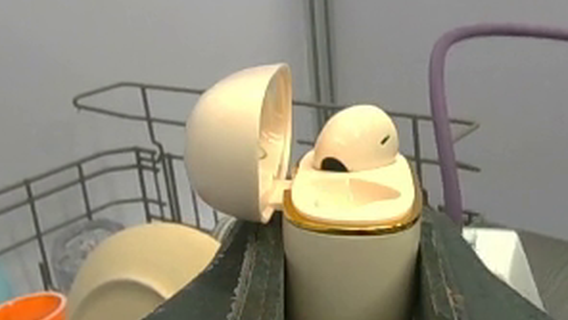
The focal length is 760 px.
**Question:** the earbud seen at [357, 138], width
**Answer:** 1.5cm.

**Question:** Report the depth value at the lid seen at [238, 129].
**Answer:** 12.4cm.

**Question:** In this picture, how far from the camera is the cream case seen at [354, 204]?
**Answer:** 12.0cm.

**Question:** Say the depth of the earbud seen at [357, 138].
**Answer:** 13.5cm.

**Question:** How far is the lid seen at [238, 129] from the cream case seen at [354, 204]?
**Answer:** 2.3cm.

